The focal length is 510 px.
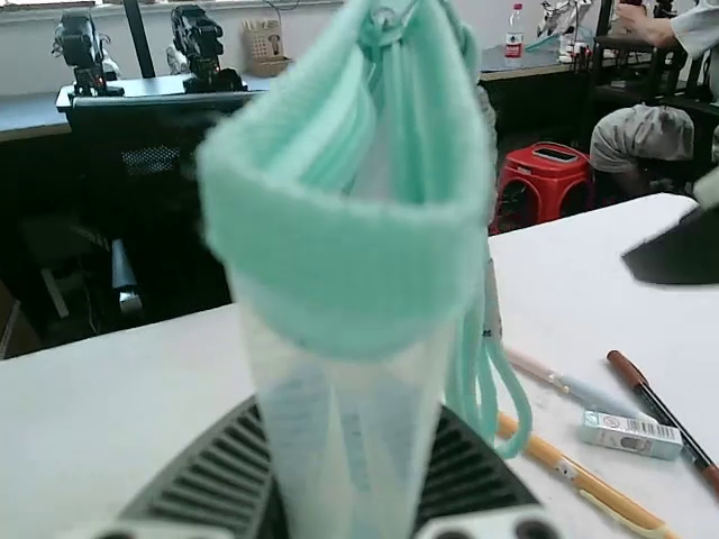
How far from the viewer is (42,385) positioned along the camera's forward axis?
0.461 m

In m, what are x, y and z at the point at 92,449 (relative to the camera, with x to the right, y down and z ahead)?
(-0.204, 0.133, 0.386)

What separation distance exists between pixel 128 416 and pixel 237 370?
0.299 ft

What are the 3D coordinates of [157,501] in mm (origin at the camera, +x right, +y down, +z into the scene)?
(-32, 36, 80)

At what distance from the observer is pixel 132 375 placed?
0.455 m

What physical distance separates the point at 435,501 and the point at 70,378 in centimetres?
47.3

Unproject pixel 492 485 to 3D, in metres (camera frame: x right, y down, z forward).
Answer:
(0.022, 0.037, 0.088)

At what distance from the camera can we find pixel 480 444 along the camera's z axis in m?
0.097

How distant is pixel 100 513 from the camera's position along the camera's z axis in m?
0.335

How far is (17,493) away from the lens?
1.176 feet

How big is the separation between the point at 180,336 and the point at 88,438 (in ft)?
0.411

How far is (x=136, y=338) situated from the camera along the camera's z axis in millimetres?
503

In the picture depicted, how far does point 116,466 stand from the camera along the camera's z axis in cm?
36.8

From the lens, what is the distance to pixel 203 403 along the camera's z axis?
40.9 centimetres

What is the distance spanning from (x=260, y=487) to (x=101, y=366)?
450 millimetres

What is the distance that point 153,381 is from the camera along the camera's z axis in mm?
444

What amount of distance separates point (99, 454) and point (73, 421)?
0.053 m
